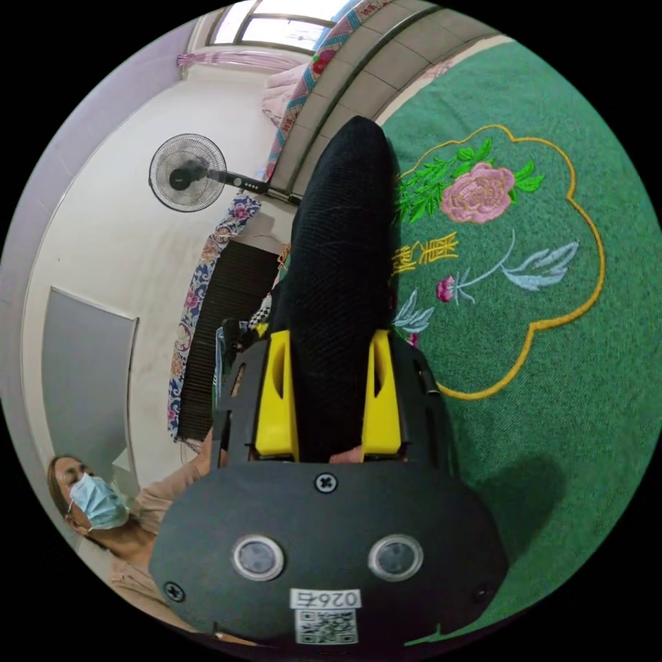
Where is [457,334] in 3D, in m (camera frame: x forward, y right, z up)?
(0.129, 0.093, 0.001)

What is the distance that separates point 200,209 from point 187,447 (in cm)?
211.1

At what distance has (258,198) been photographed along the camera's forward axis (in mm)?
1495

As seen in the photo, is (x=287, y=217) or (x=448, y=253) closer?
(x=448, y=253)

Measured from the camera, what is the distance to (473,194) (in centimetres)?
12.2

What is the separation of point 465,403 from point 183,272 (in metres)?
1.937

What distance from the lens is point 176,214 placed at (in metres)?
1.214

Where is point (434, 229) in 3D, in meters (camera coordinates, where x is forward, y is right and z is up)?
(0.165, 0.102, 0.107)

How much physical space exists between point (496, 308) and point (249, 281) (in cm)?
160.3

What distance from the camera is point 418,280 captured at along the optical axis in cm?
17.6

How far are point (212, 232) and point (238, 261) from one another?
0.435m

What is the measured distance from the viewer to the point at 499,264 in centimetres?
10.2

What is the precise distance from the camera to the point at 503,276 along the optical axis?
9.8 centimetres

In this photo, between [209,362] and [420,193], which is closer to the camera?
[420,193]

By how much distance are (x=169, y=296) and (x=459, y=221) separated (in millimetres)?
1928

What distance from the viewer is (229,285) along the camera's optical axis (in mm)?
1375

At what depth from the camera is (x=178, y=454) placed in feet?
4.536

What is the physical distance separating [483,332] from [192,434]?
2049 millimetres

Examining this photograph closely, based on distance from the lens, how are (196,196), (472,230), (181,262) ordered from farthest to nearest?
(181,262), (196,196), (472,230)

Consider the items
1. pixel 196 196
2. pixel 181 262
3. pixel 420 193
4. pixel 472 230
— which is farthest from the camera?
pixel 181 262

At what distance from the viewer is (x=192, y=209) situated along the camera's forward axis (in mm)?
1006

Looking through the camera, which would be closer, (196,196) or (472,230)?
(472,230)

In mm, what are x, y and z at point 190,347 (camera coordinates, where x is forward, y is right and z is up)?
(1287, -1121, -94)
